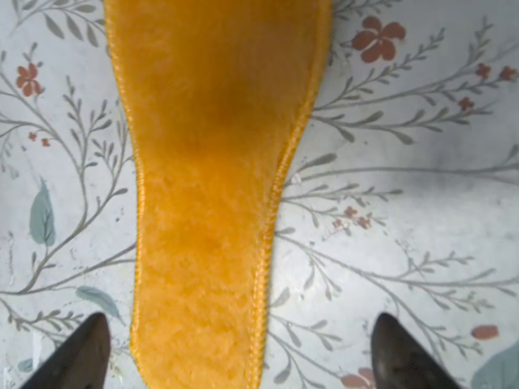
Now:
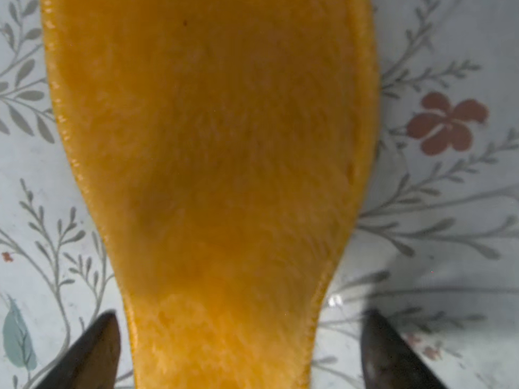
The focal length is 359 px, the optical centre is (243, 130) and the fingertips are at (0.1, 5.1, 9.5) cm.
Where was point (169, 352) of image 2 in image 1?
[168, 211]
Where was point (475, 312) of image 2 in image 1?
[395, 187]
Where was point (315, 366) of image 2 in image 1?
[278, 236]
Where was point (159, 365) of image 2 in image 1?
[159, 224]
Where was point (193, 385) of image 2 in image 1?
[184, 240]
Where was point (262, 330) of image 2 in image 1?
[240, 187]
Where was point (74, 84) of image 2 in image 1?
out of view
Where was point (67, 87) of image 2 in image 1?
out of view
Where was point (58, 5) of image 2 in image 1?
out of view
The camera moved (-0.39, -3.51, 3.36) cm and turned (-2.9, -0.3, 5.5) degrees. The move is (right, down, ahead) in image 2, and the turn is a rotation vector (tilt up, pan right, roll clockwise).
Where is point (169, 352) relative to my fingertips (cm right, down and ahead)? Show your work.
In image 1: (168, 211)
Lens distortion: small
Corrected for the turn = (168, 211) rotated by (2.9, 0.3, -5.5) degrees = (178, 199)
Parallax in y = 199 - 352 = -153 px
Pixels from centre = 199 - 130 = 69 px
Depth = (focal length * move down - pixels from centre * move ahead) / parallax = (359 * (-3.51) - 69 * 3.36) / (-153) = (-1260.09 - 231.84) / (-153) = -1491.93 / (-153) = 9.8 cm
Right of the camera ~ -2.0 cm
Down from the camera ~ 5.6 cm
Offset = (right, down, depth) - fingertips = (-2.0, 5.6, 9.8) - (0.1, 5.1, 9.5) = (-2.1, 0.5, 0.3) cm
Between the fingers? maybe
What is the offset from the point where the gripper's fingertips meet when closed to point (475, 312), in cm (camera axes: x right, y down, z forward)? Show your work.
In image 1: (395, 187)
Lens distortion: small
Corrected for the turn = (395, 187) rotated by (2.9, 0.3, -5.5) degrees = (400, 154)
Parallax in y = 154 - 312 = -158 px
Pixels from centre = 154 - 130 = 24 px
Depth = (focal length * move down - pixels from centre * move ahead) / parallax = (359 * (-3.51) - 24 * 3.36) / (-158) = (-1260.09 - 80.64) / (-158) = -1340.73 / (-158) = 8.5 cm
Right of the camera ~ 5.5 cm
Down from the camera ~ 4.0 cm
Offset = (right, down, depth) - fingertips = (5.5, 4.0, 8.5) - (0.1, 5.1, 9.5) = (5.4, -1.1, -1.0) cm
Between the fingers? no
